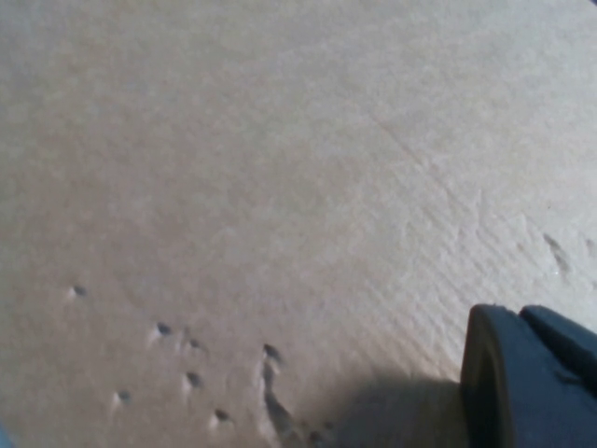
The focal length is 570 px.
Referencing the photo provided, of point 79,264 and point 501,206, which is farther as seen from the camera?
point 501,206

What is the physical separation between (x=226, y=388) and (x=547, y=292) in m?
0.08

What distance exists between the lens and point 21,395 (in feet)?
0.31

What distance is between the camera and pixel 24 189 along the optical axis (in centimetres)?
11.4

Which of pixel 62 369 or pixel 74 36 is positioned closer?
pixel 62 369

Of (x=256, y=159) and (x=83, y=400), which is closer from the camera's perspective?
(x=83, y=400)

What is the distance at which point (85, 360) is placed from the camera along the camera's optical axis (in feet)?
0.32

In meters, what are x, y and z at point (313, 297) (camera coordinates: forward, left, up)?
(0.119, -0.004, -0.014)

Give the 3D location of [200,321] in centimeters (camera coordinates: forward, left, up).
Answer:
(10.8, 1.8, -1.8)

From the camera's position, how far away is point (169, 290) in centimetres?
11.0

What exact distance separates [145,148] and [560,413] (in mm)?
96

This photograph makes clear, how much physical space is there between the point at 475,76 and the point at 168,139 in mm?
105

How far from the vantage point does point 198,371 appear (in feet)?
0.34

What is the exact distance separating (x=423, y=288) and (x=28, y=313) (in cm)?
8.1

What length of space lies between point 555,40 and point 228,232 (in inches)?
6.30

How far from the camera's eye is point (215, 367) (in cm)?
10.4

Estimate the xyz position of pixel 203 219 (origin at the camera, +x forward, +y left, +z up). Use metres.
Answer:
(0.121, 0.019, 0.002)

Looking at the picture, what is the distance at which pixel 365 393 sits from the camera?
4.32 inches

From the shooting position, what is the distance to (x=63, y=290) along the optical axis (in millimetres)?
105

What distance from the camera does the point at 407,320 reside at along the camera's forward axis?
122mm

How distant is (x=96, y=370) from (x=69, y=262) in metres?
0.02
